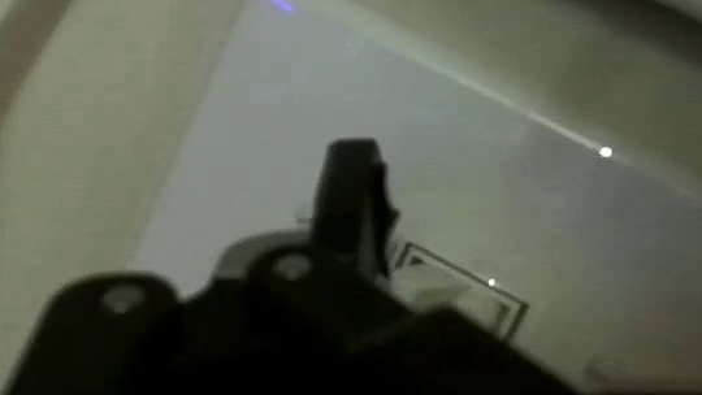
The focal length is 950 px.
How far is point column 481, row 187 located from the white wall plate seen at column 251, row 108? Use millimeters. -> 47
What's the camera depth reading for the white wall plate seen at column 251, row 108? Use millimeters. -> 186
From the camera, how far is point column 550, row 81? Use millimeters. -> 169
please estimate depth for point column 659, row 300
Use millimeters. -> 168
